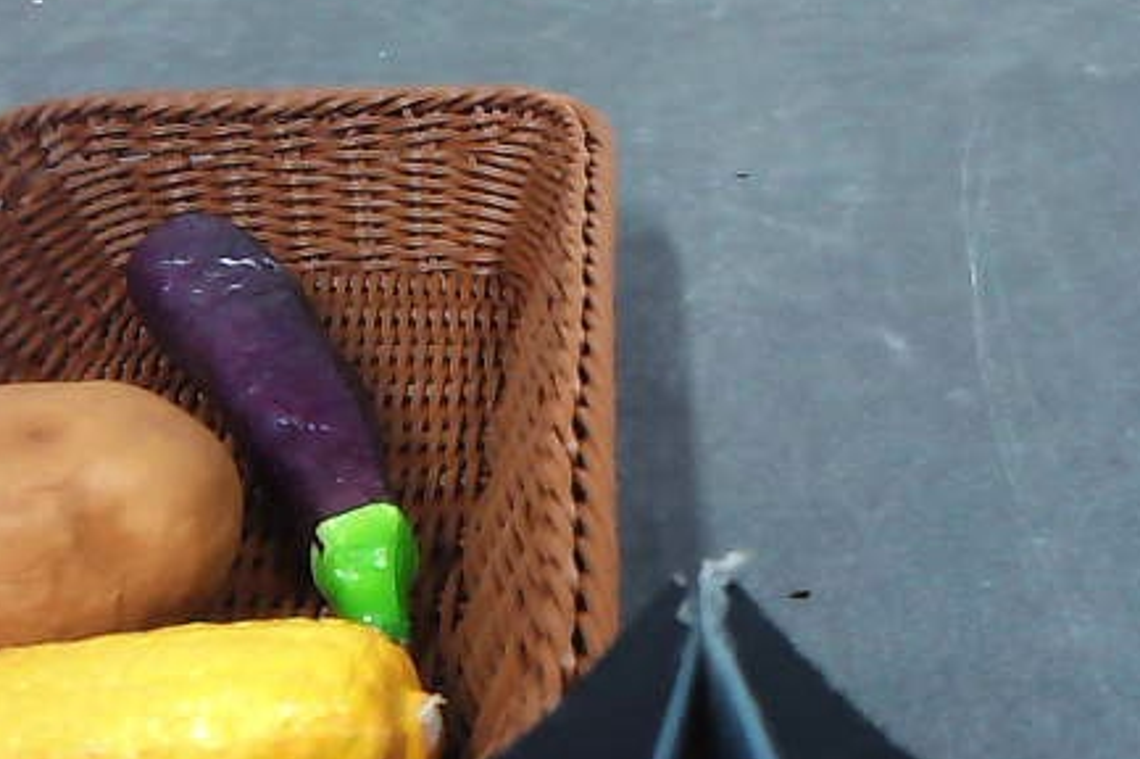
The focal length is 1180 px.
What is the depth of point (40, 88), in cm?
54.9
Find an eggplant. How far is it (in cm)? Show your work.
Location: (230, 314)
Edge pixels: (247, 455), (360, 382)
Size in pixels = sqrt((360 - 247)^2 + (455 - 382)^2) = 135 px
Real size ≈ 3.2 cm
Depth = focal length * real size / size in pixels = 1180 * 3.2 / 135 = 28.0 cm
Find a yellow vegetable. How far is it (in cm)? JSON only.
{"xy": [240, 720], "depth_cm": 19.9}
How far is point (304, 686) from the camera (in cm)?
20.4
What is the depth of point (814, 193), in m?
0.476
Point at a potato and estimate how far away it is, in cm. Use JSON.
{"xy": [30, 512], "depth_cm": 22.0}
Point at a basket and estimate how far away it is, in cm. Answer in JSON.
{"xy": [440, 220], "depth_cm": 39.3}
